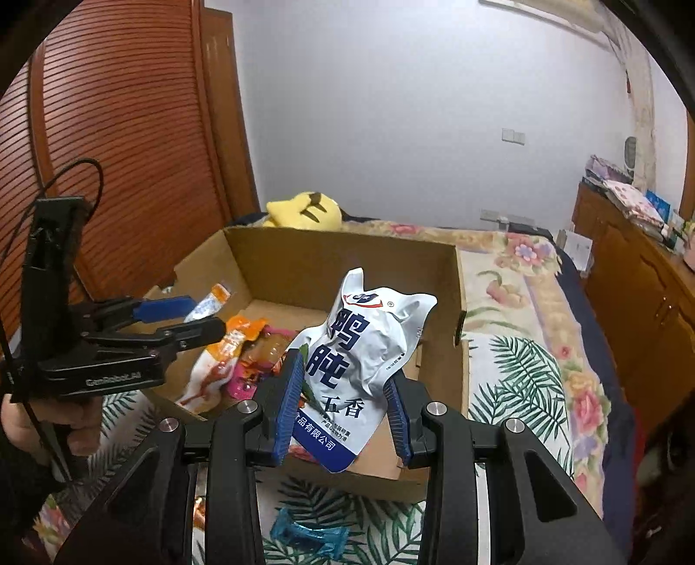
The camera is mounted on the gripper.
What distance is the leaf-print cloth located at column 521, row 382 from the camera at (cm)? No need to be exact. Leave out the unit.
25

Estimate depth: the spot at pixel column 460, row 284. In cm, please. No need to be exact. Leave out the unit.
21

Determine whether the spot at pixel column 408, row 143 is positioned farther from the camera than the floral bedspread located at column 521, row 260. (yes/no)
yes

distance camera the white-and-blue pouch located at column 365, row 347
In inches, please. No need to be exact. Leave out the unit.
4

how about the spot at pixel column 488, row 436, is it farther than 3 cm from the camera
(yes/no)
yes

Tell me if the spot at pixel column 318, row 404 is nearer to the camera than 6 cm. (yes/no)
no

